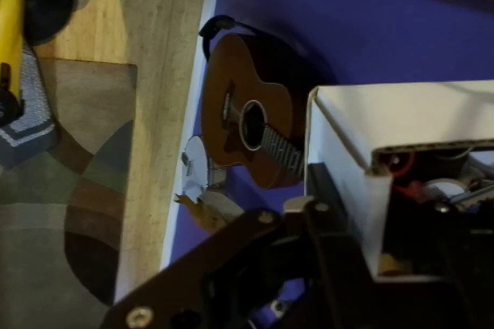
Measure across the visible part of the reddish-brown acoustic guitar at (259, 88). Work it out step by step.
Actual size ~ 33.0 cm
Edge pixels: (247, 169), (267, 38)
Size in the image = sqrt((267 - 247)**2 + (169 - 38)**2) = 133 px
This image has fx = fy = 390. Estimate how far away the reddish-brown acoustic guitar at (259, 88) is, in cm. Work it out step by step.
Distance = focal length * actual size / size in the image = 390 * 33.0 / 133 = 96.8 cm
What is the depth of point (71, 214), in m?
1.724
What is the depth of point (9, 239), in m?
1.645
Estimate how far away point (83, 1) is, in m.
1.385
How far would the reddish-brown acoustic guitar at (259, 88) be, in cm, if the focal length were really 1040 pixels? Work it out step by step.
Distance = focal length * actual size / size in the image = 1040 * 33.0 / 133 = 258.0 cm
